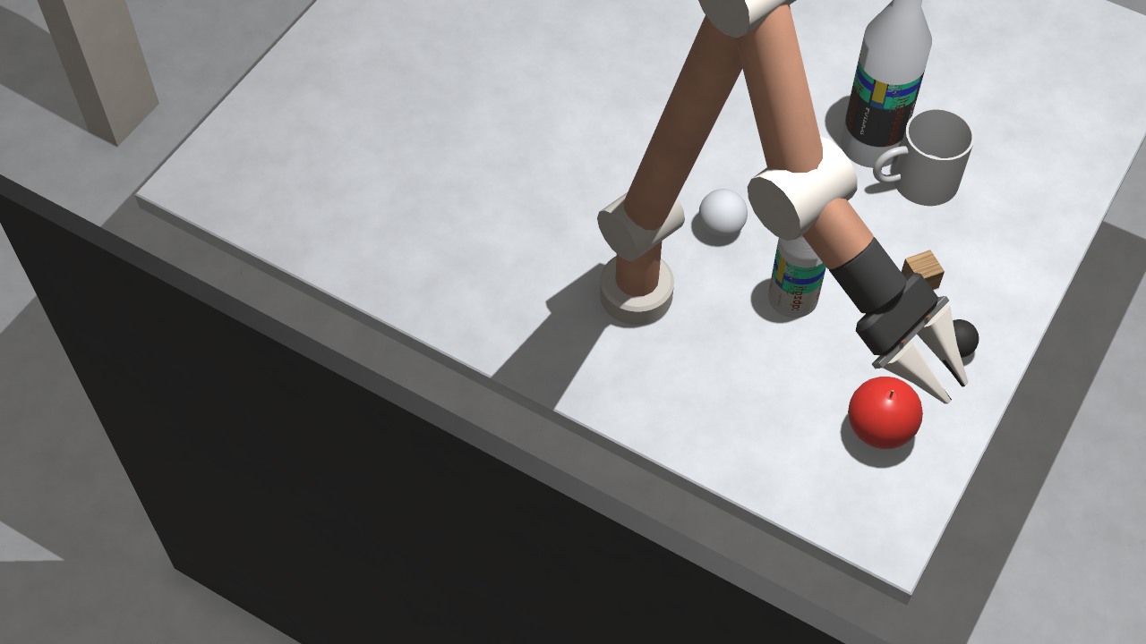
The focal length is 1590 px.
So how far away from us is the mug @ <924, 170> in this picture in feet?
roughly 6 feet
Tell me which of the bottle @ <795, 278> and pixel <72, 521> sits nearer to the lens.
the bottle @ <795, 278>
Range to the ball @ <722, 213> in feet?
roughly 6 feet
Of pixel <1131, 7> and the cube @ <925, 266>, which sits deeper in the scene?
pixel <1131, 7>
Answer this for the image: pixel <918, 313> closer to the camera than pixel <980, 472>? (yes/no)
yes
